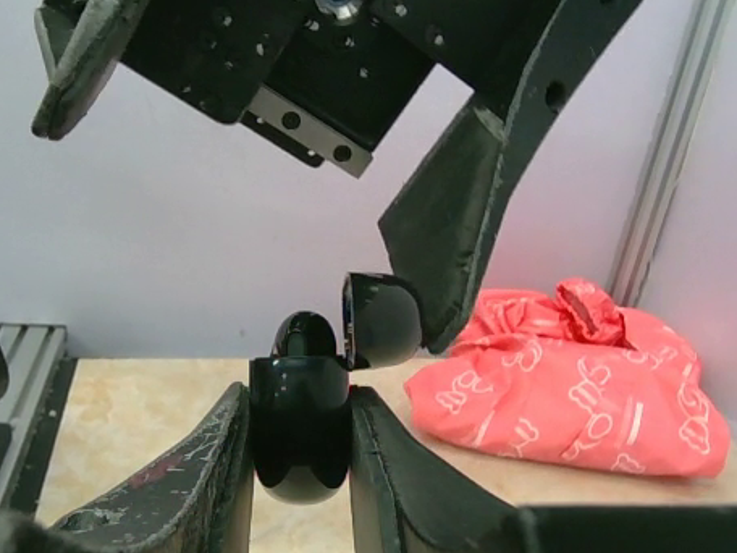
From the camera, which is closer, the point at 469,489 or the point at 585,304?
the point at 469,489

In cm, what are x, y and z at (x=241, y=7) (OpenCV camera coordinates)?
(-3.5, -7.4, 17.7)

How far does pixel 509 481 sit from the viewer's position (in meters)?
0.583

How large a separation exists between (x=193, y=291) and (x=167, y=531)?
28.33 inches

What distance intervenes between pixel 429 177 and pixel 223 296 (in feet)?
2.018

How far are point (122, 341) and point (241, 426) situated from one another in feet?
2.302

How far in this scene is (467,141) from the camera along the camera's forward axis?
0.179 meters

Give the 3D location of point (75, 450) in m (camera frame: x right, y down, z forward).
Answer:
(-0.257, 0.152, 0.529)

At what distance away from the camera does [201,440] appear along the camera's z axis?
104 millimetres

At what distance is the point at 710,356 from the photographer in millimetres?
787

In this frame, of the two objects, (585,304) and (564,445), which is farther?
(585,304)

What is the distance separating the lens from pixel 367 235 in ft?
2.584

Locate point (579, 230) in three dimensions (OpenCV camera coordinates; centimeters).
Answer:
(27.9, -6.0, 86.6)

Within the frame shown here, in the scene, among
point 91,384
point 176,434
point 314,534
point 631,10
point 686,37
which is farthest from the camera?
point 686,37

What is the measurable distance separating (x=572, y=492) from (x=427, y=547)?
1.913ft

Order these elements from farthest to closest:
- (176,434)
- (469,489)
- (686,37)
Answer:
(686,37), (176,434), (469,489)

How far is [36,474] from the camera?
0.495 m

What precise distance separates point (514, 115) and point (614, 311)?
0.619 m

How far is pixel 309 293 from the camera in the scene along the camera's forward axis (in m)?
0.796

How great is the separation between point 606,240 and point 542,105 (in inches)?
29.91

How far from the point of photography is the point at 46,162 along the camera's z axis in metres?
0.663

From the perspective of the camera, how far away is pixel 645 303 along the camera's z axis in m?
0.899

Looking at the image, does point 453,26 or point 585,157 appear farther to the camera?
point 585,157
